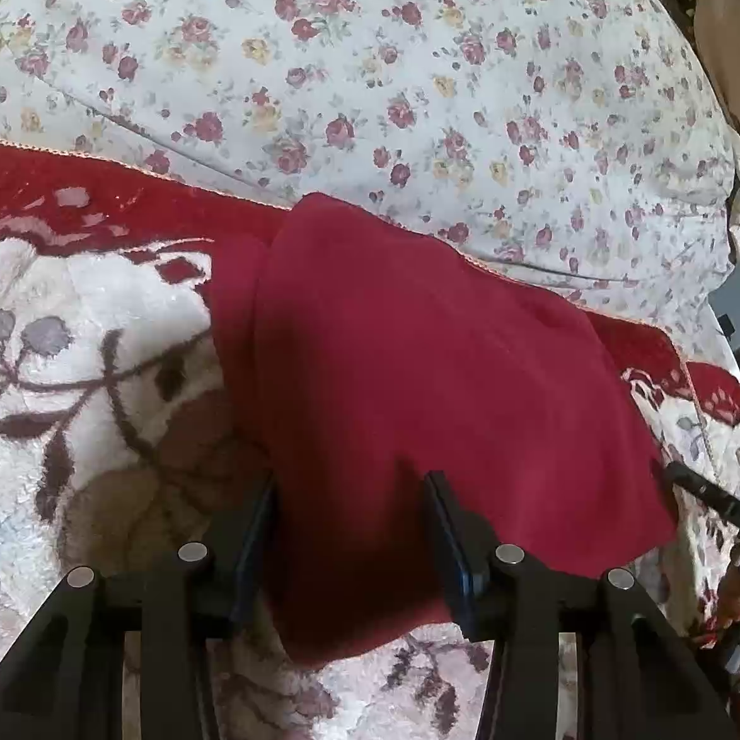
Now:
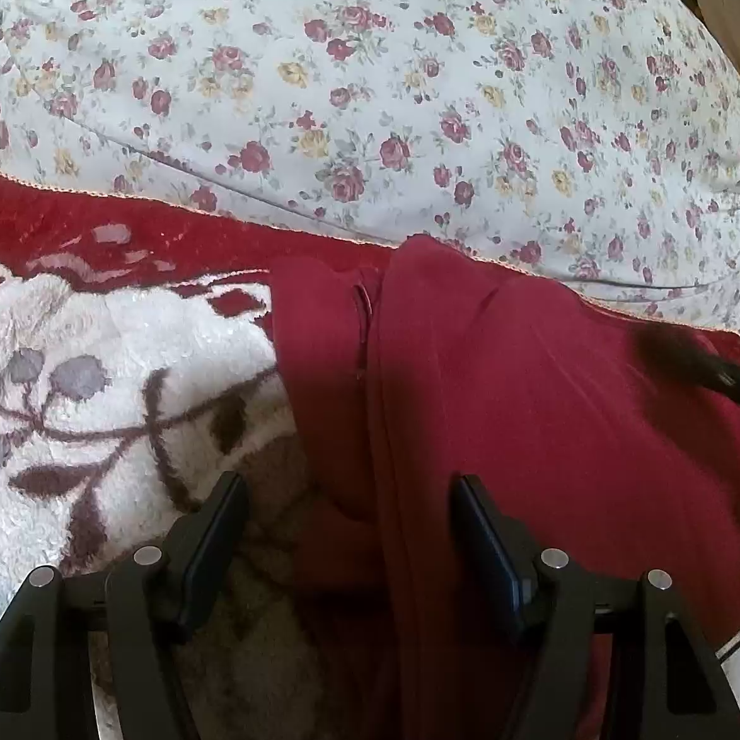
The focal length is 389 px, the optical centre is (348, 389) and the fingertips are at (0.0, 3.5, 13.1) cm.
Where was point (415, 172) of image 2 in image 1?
[356, 152]
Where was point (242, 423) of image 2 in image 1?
[180, 377]
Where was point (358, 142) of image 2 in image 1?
[307, 120]
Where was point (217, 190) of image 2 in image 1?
[170, 155]
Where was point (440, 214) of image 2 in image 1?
[374, 192]
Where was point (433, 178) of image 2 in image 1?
[372, 159]
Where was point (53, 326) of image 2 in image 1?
[21, 289]
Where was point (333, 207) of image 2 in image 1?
[276, 178]
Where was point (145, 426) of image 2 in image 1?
[103, 379]
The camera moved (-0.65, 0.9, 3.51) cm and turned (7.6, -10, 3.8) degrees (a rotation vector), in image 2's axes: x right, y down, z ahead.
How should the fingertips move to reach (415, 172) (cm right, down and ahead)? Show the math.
Same point in image 1: (356, 152)
Lens distortion: too large to triangulate
Estimated depth ≈ 27.9 cm
Right of the camera ≈ 5.5 cm
Down from the camera ≈ -17.7 cm
Offset = (right, down, depth) - fingertips = (5.5, -17.7, 27.9) - (0.0, 3.5, 13.1) = (5.5, -21.2, 14.8) cm
Would closing now pinch that exact spot? no
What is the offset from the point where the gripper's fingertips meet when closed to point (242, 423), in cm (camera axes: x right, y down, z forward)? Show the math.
Same point in image 1: (180, 377)
Lens distortion: too large to triangulate
Estimated depth ≈ 14.0 cm
Right of the camera = (x - centre x) · depth / focal length = (242 - 348) · 14.0 / 389 = -3.8 cm
Down from the camera = (y - centre y) · depth / focal length = (423 - 389) · 14.0 / 389 = 1.2 cm
Offset = (right, down, depth) - fingertips = (-3.8, 1.2, 14.0) - (0.0, 3.5, 13.1) = (-3.8, -2.3, 0.9) cm
Would closing now pinch that exact spot? no
